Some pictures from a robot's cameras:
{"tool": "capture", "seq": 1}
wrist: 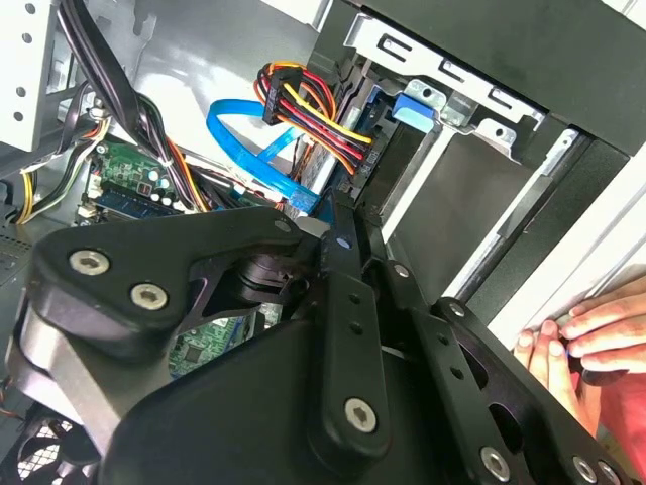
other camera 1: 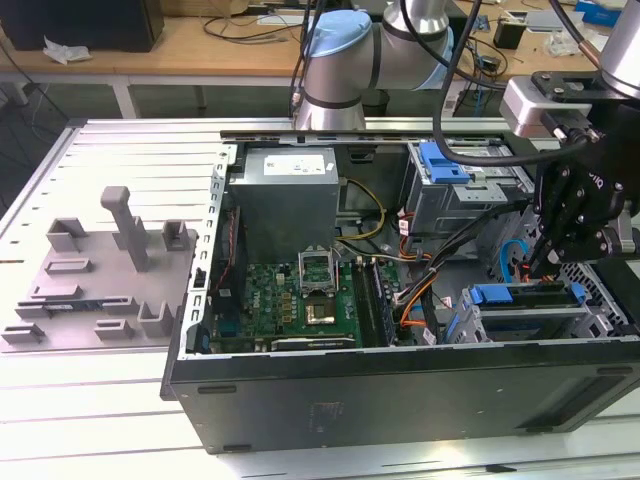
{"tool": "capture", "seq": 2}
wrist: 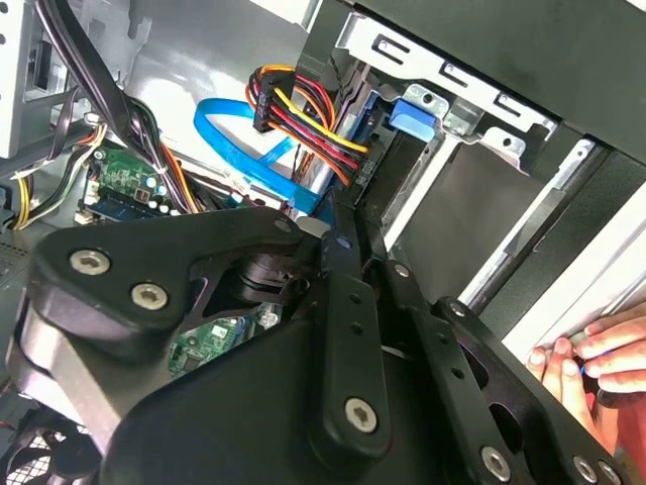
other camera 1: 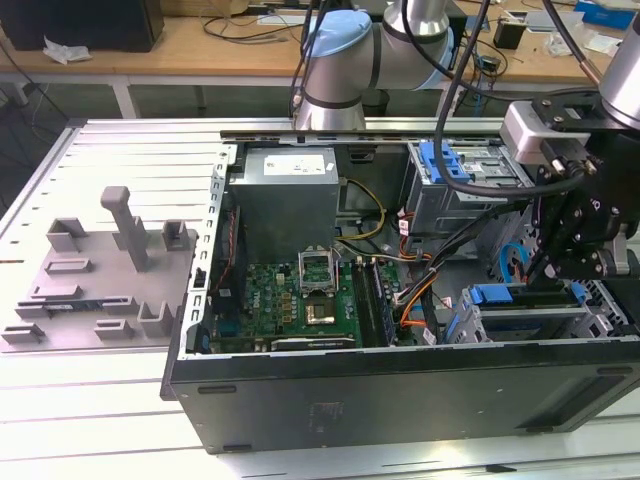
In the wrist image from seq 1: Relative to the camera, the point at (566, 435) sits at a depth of 3.4 inches.
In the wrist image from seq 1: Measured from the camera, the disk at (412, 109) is 6.2 inches away.
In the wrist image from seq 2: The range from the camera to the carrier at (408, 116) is 5.8 inches.
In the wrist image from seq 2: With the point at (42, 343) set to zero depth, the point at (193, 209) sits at 7.7 inches.
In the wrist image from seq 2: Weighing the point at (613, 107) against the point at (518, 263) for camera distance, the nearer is the point at (613, 107).
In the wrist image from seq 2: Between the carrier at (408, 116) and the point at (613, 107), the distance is 2.6 inches.
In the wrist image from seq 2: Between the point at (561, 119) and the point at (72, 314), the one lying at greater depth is the point at (561, 119).
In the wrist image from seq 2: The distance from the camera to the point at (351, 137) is 6.5 inches.
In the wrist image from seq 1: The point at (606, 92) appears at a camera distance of 5.7 inches.
